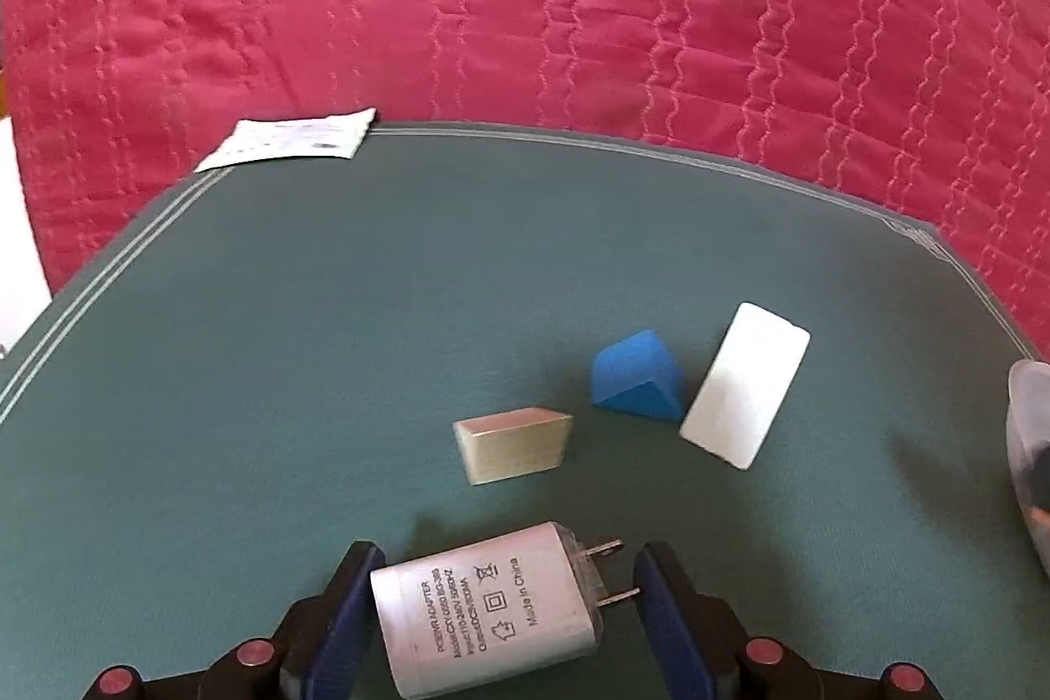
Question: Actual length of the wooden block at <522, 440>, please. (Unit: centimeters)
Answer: 3.5 centimeters, roughly.

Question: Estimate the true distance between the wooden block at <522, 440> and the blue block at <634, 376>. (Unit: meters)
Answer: 0.054 meters

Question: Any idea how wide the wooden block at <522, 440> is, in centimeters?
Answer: Best guess: 2.2 centimeters.

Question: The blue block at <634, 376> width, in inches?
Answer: About 1.4 inches across.

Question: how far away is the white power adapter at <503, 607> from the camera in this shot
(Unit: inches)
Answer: Looks like 4.0 inches.

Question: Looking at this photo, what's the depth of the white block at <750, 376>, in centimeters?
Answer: That's 17.8 centimeters.

